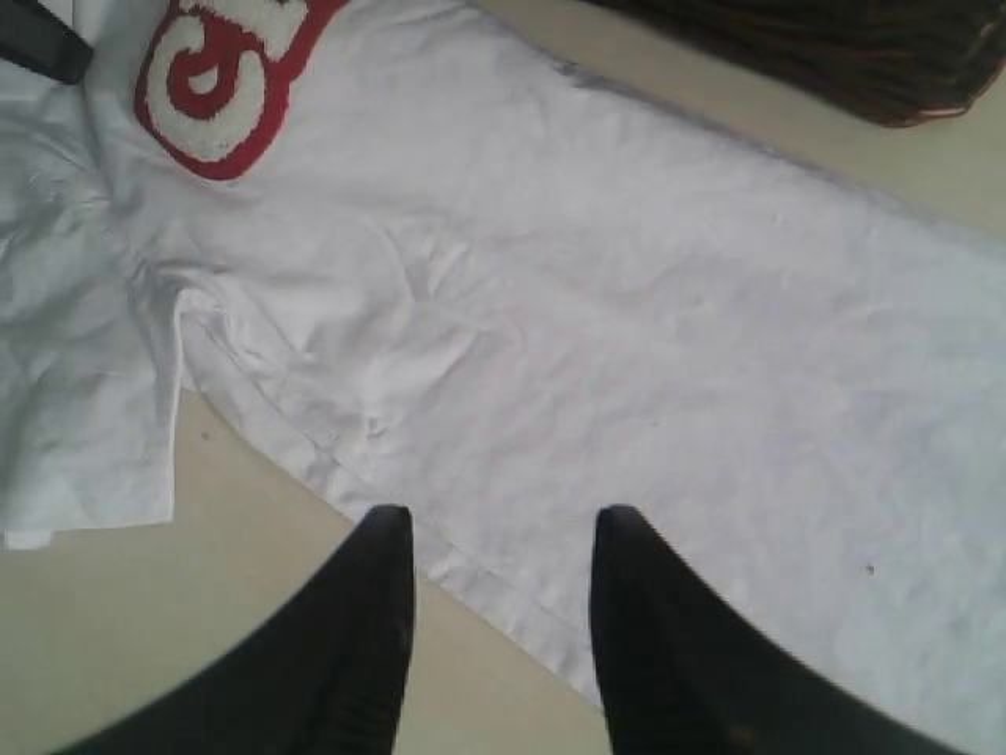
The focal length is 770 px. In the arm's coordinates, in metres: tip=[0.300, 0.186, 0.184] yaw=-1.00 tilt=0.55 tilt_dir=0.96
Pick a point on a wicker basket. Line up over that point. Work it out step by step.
Wicker basket: at (899, 62)
Where the gripper would land: (607, 499)
Error right in the picture ≈ 0.113 m
Error up in the picture ≈ 0.171 m
Picture right, in the arm's axes = (cos(yaw), sin(yaw)) = (cos(-1.00), sin(-1.00)) = (0.540, -0.841)
Picture up, in the arm's axes = (-sin(yaw), cos(yaw)) = (0.841, 0.540)
Move = error right · picture right + error up · picture up = 0.113 · (0.540, -0.841) + 0.171 · (0.841, 0.540) = (0.205, -0.003) m
Goal = tip + move = (0.300, 0.186) + (0.205, -0.003) = (0.505, 0.183) m
Length of the move = √(0.205² + (-0.003)²) = 0.205 m
Lined up already (within 0.02 m)? 0.205 ≥ 0.02, so no
